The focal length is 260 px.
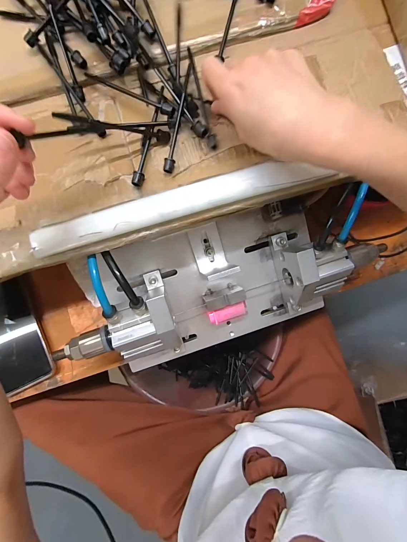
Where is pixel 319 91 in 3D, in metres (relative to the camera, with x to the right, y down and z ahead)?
(0.082, -0.126, 0.182)

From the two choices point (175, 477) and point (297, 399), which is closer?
point (175, 477)

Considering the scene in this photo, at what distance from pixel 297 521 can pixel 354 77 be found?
0.425m

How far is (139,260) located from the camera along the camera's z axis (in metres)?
0.324

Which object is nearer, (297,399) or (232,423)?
(232,423)

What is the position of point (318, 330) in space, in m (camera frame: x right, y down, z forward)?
(0.226, 0.116, 0.508)

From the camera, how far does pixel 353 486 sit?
214mm

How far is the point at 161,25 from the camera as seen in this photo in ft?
0.857

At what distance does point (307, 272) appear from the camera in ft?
0.924

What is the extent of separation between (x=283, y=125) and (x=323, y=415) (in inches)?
17.66

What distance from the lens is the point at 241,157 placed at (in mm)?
258

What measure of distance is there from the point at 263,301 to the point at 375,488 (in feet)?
0.671

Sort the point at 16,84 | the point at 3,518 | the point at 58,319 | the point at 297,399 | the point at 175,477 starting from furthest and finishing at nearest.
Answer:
the point at 297,399, the point at 175,477, the point at 58,319, the point at 16,84, the point at 3,518

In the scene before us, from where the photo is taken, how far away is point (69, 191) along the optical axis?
0.811ft

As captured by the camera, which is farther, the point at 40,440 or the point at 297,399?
the point at 297,399

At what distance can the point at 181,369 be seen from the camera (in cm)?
58.3

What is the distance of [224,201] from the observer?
242 millimetres

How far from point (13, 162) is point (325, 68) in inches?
12.08

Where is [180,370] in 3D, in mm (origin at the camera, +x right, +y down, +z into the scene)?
(-53, 223, 581)

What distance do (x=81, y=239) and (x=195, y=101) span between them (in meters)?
0.172

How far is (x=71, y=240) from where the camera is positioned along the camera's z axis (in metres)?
0.229

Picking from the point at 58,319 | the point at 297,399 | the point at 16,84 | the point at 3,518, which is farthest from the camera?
the point at 297,399

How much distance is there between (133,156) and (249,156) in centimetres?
11.4
